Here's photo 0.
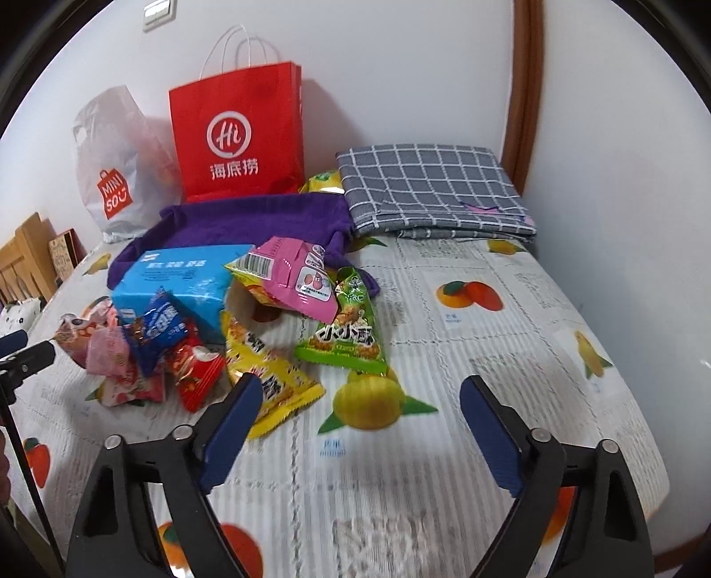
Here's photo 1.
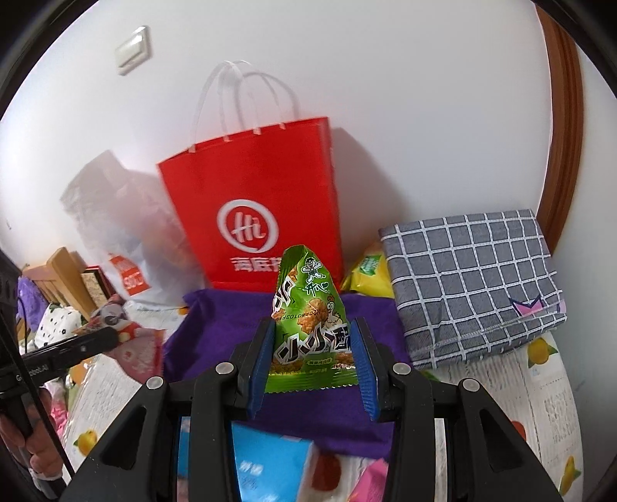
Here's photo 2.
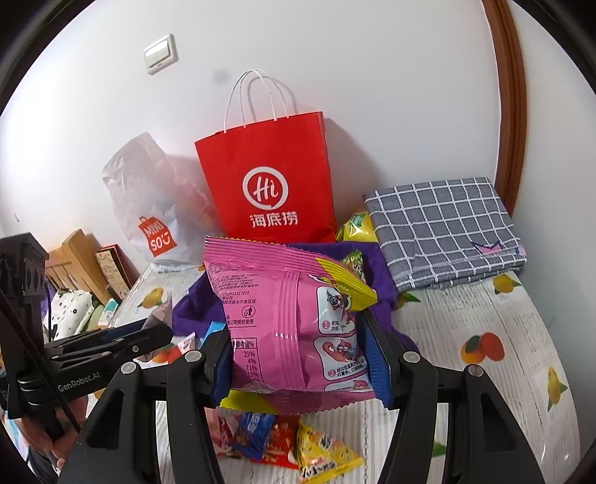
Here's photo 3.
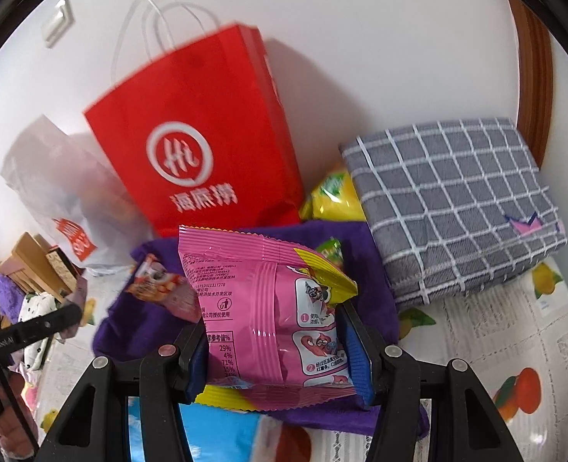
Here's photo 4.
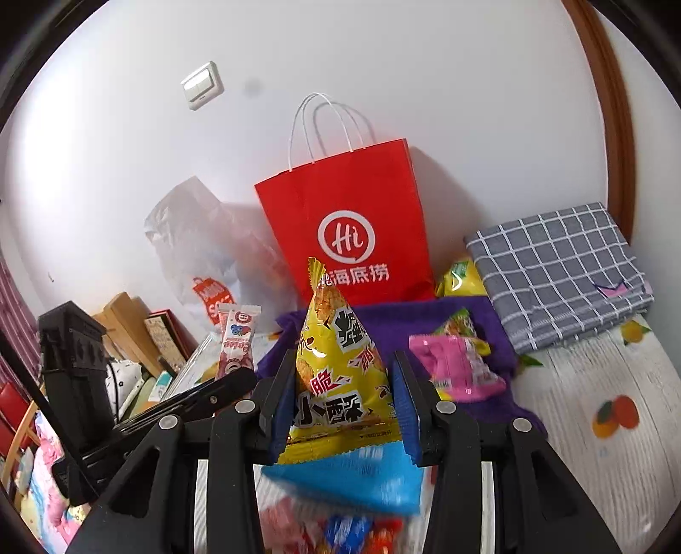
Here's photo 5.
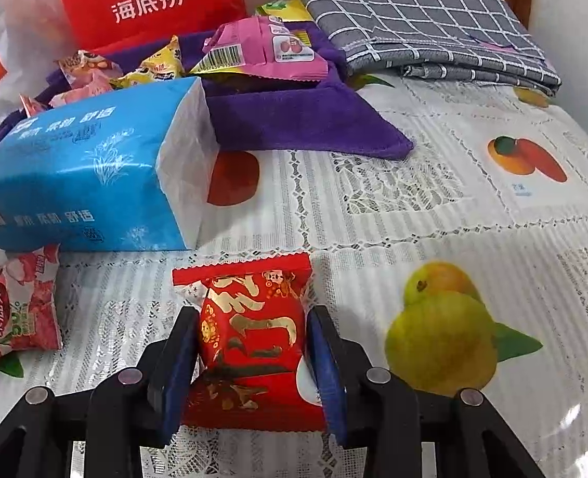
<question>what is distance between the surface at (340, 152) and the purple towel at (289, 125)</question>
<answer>~3.7 cm</answer>
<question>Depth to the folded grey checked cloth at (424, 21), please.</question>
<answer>~30.3 cm</answer>
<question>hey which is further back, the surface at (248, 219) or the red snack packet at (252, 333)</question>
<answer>The surface at (248, 219)</answer>
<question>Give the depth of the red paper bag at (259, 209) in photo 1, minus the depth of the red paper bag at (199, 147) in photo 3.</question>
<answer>4.8 cm</answer>
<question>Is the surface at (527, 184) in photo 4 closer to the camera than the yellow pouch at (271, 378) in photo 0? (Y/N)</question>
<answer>N</answer>
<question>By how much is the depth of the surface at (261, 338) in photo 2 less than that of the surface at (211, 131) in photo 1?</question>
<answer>24.1 cm</answer>
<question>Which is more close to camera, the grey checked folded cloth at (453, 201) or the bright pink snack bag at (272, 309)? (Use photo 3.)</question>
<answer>The bright pink snack bag</answer>
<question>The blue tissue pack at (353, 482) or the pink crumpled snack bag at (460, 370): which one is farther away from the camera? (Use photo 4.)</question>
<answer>The pink crumpled snack bag</answer>
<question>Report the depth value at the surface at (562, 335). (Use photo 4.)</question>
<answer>~24.7 cm</answer>
